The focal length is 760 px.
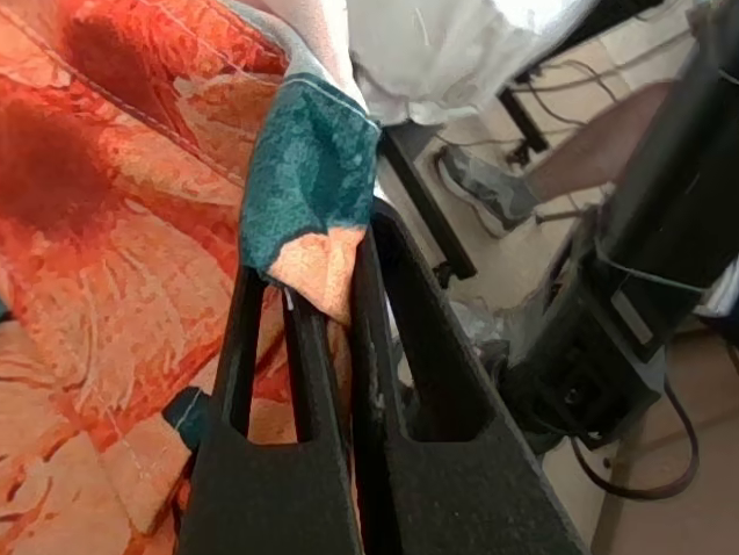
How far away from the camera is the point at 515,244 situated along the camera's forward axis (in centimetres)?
181.9

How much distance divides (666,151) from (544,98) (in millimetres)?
1682

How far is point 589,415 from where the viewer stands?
47.2 centimetres

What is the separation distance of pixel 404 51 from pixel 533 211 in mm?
772

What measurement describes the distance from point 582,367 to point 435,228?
1.179 metres

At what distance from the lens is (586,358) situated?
0.447 metres

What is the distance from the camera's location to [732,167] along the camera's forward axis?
347 millimetres

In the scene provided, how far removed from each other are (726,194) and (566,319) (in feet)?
0.370

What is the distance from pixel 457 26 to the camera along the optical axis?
102.9 centimetres

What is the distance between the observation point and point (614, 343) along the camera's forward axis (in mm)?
432

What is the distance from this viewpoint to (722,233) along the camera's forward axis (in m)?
0.376

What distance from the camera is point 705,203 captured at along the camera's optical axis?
0.364m

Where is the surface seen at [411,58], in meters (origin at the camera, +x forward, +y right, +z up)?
(1.079, 0.055, 0.312)

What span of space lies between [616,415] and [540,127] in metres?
1.548

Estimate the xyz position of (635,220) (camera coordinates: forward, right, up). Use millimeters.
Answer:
(386, 126, 28)

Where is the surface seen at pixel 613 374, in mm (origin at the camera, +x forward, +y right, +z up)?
(446, 133, -54)

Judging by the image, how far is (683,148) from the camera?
1.149ft
